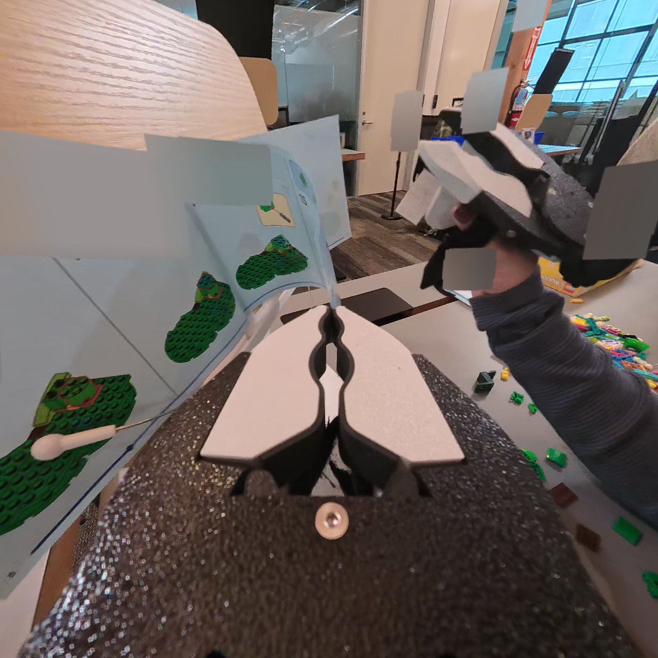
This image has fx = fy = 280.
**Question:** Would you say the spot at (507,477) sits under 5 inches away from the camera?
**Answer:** yes

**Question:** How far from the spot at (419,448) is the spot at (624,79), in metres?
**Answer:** Around 6.43 metres, point to point.

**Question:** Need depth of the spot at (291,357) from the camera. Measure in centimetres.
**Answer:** That's 9 centimetres.

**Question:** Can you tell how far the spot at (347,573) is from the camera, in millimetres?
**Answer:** That's 43 millimetres.

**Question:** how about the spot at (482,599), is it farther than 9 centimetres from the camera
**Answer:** no

